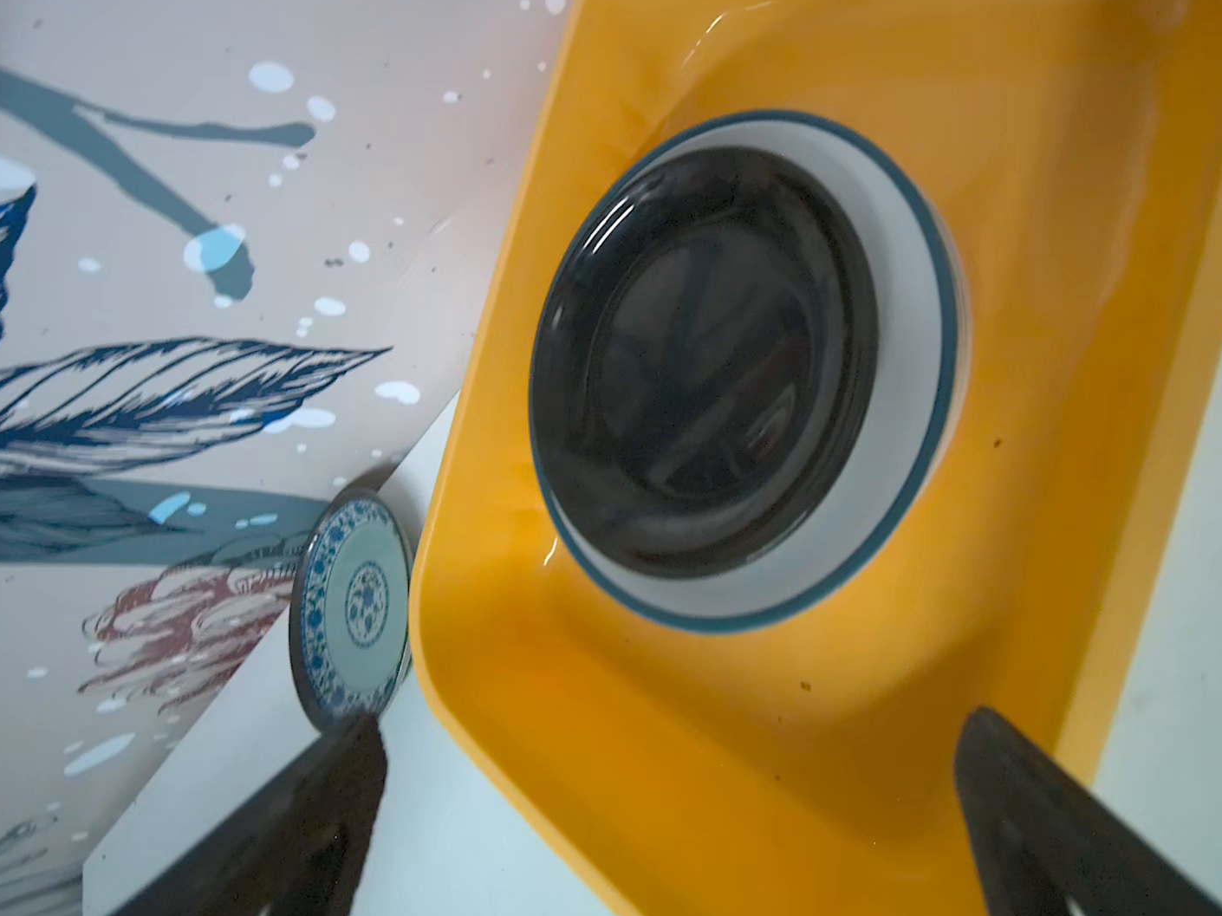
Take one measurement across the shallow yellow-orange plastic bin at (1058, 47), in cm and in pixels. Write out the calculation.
Real size ≈ 24.6 cm
Edges: (496, 277), (1186, 465)
Size in pixels = sqrt((1186 - 496)^2 + (465 - 277)^2) = 715 px
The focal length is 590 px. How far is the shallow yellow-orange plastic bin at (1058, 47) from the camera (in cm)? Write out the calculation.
Depth = focal length * real size / size in pixels = 590 * 24.6 / 715 = 20.3 cm
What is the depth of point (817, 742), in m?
0.224
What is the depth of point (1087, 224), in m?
0.201
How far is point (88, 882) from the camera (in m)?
0.618
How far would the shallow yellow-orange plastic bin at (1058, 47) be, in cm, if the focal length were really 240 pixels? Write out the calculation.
Depth = focal length * real size / size in pixels = 240 * 24.6 / 715 = 8.3 cm
